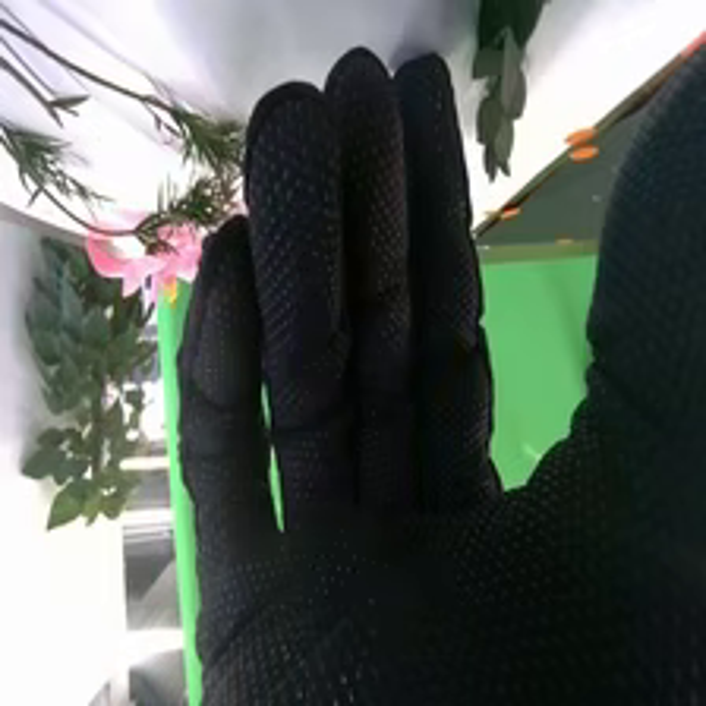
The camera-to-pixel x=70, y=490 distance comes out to 200 cm.
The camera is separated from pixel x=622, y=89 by 14 cm.
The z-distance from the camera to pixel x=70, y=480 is 200 cm.
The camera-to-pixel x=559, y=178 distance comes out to 21 cm.
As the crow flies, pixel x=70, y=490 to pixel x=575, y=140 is 256 cm.
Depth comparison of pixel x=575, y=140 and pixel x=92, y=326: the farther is pixel x=92, y=326.
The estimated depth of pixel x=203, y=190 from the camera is 15 cm.
